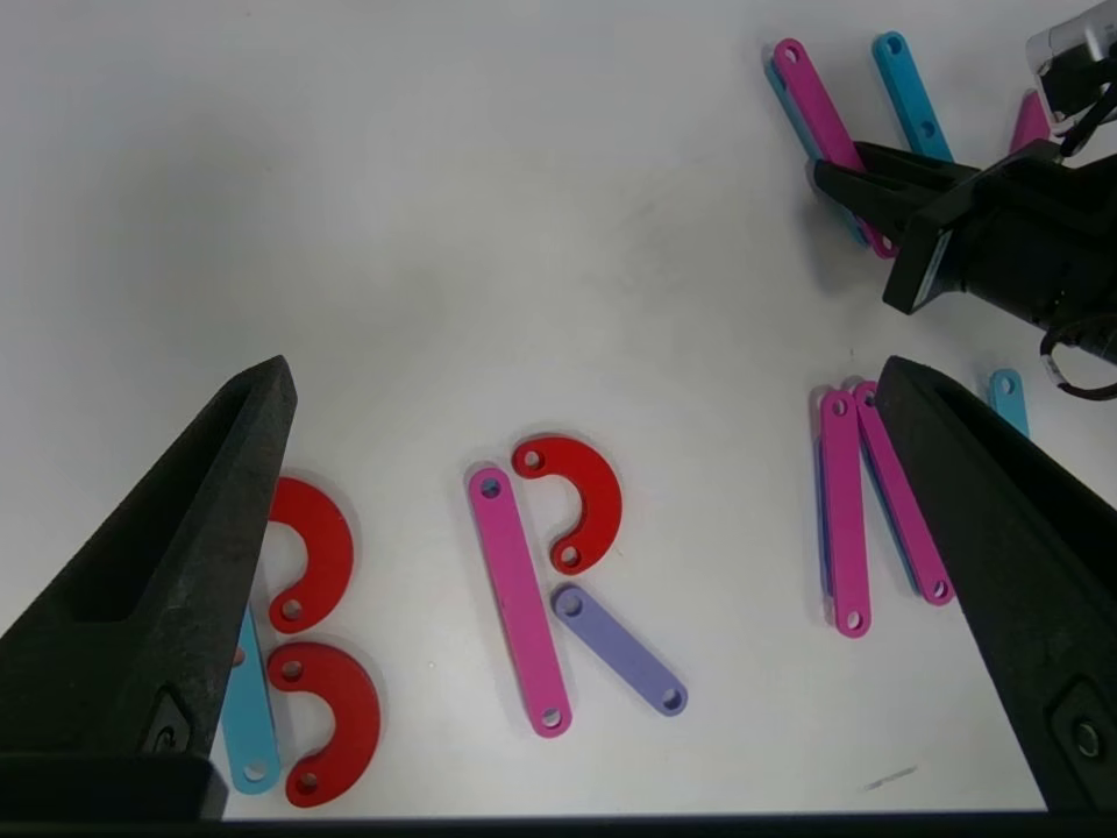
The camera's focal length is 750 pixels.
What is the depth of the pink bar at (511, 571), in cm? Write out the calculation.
Actual size ~ 13.3 cm
Opposite edges: (484, 468), (556, 736)
Apparent size = sqrt((556 - 484)**2 + (736 - 468)**2) = 278 px
Distance from the camera = focal length * actual size / apparent size = 750 * 13.3 / 278 = 35.9 cm
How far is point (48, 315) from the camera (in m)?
0.327
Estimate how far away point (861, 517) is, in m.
0.398
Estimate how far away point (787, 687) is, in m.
0.395
